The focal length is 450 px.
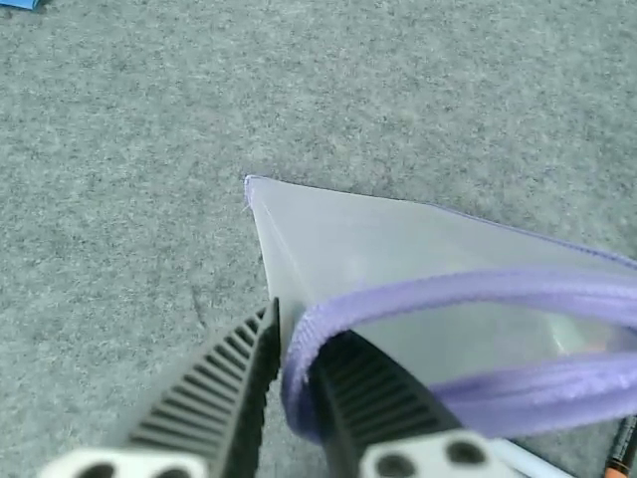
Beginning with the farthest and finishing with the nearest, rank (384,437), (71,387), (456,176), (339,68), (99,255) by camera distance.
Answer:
(339,68)
(456,176)
(99,255)
(71,387)
(384,437)

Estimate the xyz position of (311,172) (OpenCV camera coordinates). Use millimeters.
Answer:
(-4, -48, 320)

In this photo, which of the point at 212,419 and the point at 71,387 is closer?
the point at 212,419

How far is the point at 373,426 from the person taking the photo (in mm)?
85

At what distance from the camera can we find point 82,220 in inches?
11.68

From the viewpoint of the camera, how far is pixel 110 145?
0.316 meters

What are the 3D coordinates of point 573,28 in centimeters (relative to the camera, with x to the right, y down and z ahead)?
(22.1, -18.1, 38.6)

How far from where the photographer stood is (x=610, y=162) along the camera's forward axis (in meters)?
0.342

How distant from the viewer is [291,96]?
13.44 inches

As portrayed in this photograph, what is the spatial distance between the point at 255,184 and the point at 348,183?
66 mm

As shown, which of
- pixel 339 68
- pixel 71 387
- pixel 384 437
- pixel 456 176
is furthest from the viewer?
pixel 339 68

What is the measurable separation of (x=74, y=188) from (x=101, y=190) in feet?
0.058

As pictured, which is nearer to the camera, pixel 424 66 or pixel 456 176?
pixel 456 176

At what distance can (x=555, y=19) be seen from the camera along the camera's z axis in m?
0.388

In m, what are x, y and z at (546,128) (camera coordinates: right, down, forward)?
(0.177, -0.085, 0.348)

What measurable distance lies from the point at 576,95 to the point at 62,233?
15.58 inches

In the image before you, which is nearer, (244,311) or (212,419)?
(212,419)

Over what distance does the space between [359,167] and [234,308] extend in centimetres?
13.3

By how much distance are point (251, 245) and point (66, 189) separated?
0.130m

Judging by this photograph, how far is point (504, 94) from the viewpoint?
1.169 ft

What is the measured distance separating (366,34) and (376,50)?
0.017 meters

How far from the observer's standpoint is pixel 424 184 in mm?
324

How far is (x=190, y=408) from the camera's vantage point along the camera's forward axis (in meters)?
0.085
